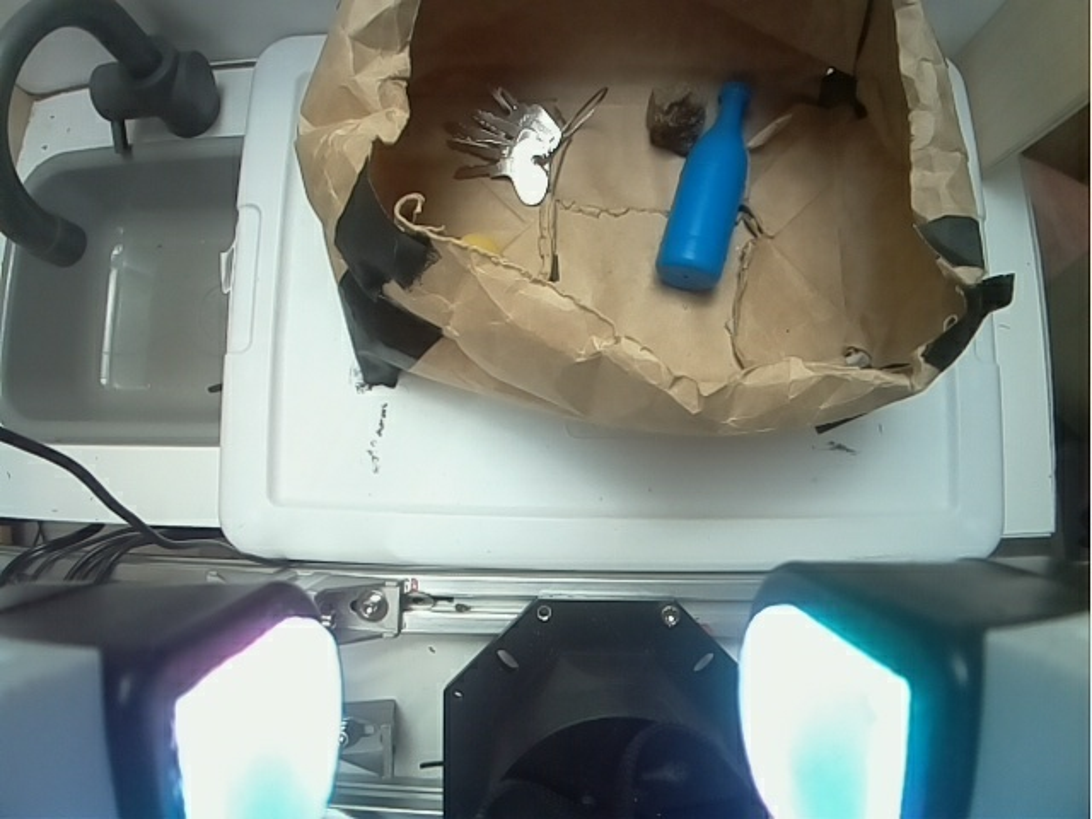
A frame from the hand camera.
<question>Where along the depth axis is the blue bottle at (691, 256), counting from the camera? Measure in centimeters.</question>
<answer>About 26 cm from the camera.</answer>
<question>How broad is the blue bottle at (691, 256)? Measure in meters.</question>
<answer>The blue bottle at (691, 256): about 0.03 m.</answer>
